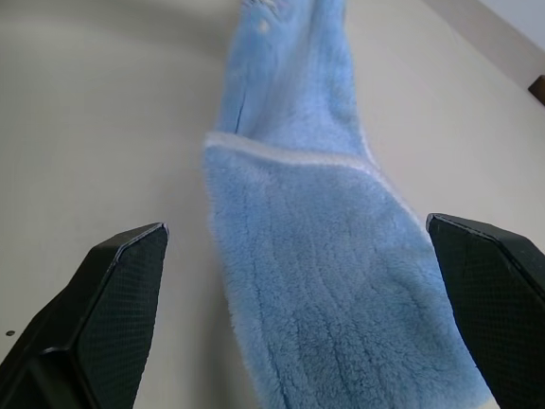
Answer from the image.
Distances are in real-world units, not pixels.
**Judging from the image, how far is point x=429, y=223 from point x=261, y=196? Roughly is fine.**
61 millimeters.

**In terms of distance from the camera, does point x=115, y=325 exceed point x=429, y=223?**
No.

**Depth of point x=336, y=116 from the viewer? Roughly is fine.**
233 millimeters.

